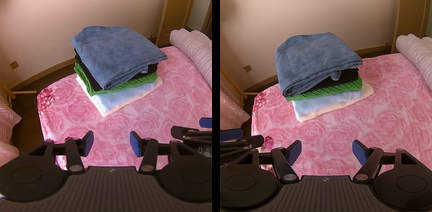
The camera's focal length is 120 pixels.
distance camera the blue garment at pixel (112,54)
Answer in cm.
approximately 32.6 cm

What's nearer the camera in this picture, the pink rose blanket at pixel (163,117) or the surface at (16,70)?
the pink rose blanket at pixel (163,117)

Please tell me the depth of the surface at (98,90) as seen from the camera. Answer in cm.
approximately 36.3 cm

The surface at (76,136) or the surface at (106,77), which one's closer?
the surface at (106,77)

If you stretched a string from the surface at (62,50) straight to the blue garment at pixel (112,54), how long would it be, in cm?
approximately 117.0 cm

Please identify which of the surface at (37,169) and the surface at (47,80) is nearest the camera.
the surface at (37,169)

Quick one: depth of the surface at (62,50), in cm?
approximately 124.4 cm

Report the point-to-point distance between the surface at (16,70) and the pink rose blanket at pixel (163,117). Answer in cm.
approximately 148.7 cm

